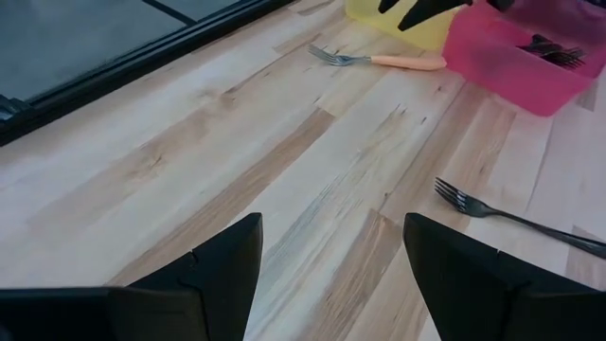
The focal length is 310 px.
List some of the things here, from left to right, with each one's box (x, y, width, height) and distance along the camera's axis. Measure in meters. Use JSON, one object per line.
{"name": "black fork", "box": [435, 178, 171, 82], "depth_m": 0.307}
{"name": "pink plastic bin", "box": [443, 0, 163, 117], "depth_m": 0.401}

